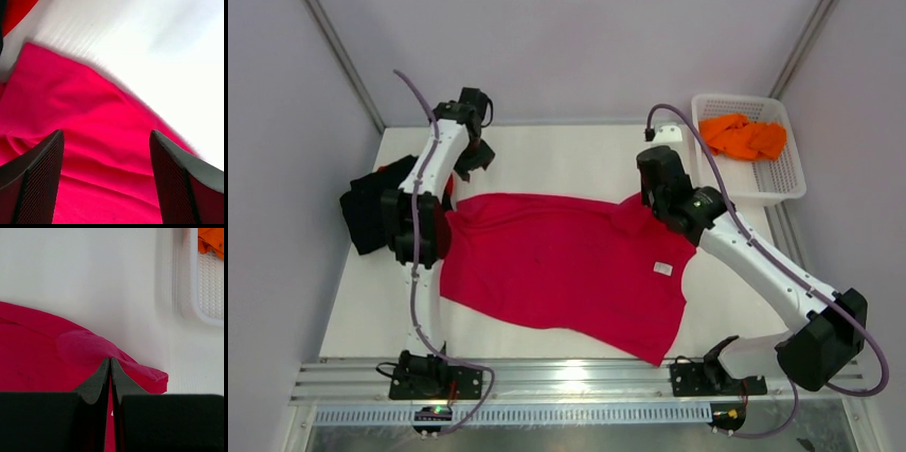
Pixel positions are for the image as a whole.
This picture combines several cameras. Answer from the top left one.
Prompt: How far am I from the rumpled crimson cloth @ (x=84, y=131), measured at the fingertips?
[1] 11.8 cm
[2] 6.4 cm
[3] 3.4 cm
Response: 1

